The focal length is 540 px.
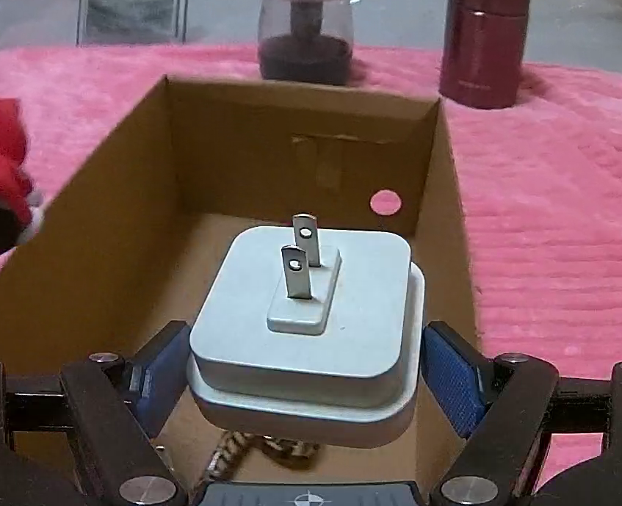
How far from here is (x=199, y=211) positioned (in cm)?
47.9

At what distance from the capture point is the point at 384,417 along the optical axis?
118mm

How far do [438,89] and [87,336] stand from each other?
0.57 meters

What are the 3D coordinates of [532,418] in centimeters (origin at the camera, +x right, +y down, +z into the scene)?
(3.3, 2.6, 7.6)

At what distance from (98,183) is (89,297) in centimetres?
7.2

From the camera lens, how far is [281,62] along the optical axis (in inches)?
26.80

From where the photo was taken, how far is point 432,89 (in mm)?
707

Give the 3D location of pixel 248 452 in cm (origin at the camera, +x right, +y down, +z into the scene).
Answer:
(-3.6, 11.8, 31.1)

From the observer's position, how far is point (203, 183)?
1.503 ft

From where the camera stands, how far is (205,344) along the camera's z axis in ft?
0.41

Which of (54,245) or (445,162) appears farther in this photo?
(445,162)

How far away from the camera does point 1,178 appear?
156 millimetres

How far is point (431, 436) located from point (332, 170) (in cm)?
23.2

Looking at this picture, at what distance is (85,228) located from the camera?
0.31 metres

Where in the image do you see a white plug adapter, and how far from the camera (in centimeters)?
(305, 327), 12.4 centimeters

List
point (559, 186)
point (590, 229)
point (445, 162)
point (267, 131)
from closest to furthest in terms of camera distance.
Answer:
1. point (445, 162)
2. point (267, 131)
3. point (590, 229)
4. point (559, 186)

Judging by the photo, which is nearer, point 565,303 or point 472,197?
point 565,303

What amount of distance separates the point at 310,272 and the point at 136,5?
90.5 cm
